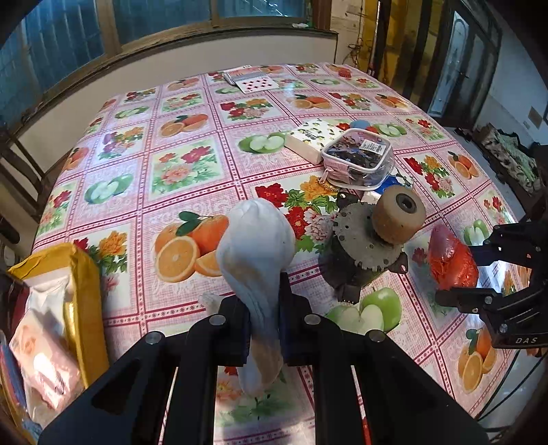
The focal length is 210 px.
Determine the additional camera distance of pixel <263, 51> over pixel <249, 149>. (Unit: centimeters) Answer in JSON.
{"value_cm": 68.3}
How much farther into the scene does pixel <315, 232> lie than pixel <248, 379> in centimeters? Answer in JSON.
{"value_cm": 10.2}
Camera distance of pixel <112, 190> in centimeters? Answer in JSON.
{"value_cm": 23.6}
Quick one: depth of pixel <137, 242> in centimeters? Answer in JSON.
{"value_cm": 19.7}
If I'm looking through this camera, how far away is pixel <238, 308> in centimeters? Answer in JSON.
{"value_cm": 8.5}
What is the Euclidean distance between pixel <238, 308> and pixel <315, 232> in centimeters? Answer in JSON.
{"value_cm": 13.5}
